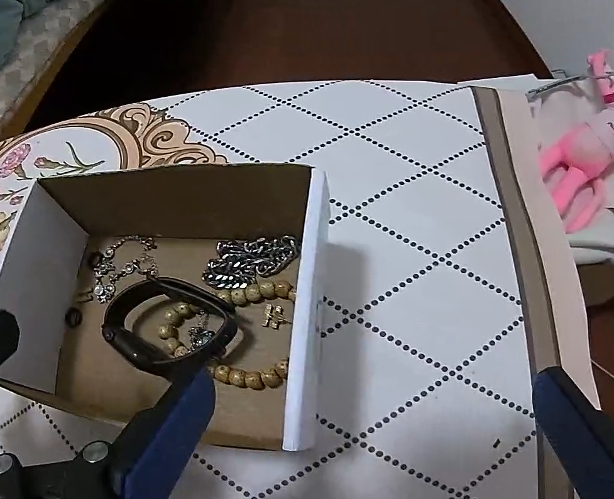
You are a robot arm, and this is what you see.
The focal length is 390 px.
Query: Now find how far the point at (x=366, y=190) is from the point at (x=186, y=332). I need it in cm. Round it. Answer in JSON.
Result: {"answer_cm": 14}
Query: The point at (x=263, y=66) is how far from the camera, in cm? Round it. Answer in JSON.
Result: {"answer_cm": 100}
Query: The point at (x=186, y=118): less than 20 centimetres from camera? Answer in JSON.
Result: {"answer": false}
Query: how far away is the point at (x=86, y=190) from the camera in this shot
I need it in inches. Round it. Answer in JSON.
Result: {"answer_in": 8}
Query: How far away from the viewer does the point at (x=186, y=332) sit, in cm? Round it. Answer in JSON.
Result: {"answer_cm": 21}
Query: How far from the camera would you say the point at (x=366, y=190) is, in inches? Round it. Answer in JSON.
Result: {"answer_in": 10}
